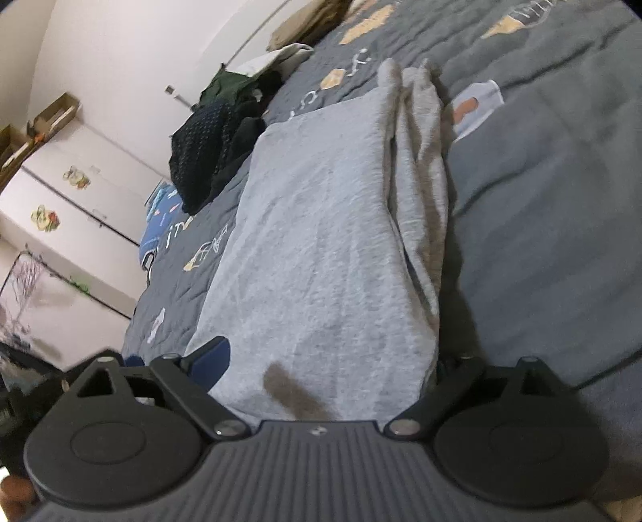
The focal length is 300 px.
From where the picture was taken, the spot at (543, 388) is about 6cm away.
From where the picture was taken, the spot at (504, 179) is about 12cm away.
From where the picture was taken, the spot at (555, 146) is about 10cm away.
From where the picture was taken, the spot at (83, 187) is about 178cm away.
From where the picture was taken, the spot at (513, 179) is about 12cm away.
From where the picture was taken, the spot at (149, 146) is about 217cm away.
